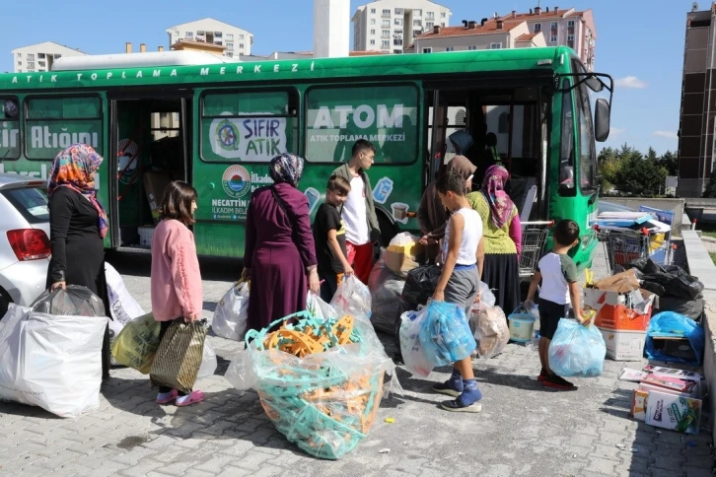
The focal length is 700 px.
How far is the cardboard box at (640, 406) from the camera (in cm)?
475.0
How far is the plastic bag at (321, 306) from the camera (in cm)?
517.2
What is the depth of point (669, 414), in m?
4.59
